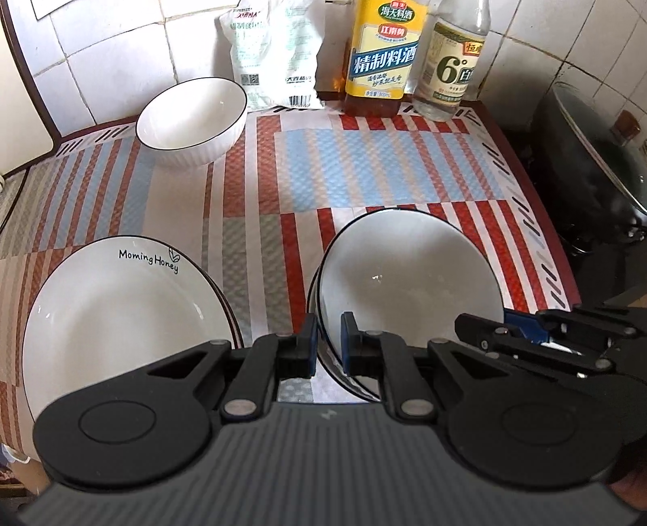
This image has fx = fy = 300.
Q: How far is the ribbed bowl @ (x=192, y=121) located from the striped mat @ (x=364, y=170) (mm)?
A: approximately 198 millimeters
Q: distance camera the ribbed bowl @ (x=192, y=121)
Use mm.
A: approximately 292 millimeters
Q: how far is it the cooking wine bottle @ (x=382, y=53) to the spot at (x=494, y=30)
Use mm.
A: approximately 204 millimeters
Q: The spot at (x=353, y=369) or the striped mat @ (x=364, y=170): which one is farther away from the camera?
A: the striped mat @ (x=364, y=170)
Q: For this image, determine the depth of the cooking wine bottle @ (x=382, y=53). Use mm.
A: approximately 267 millimeters
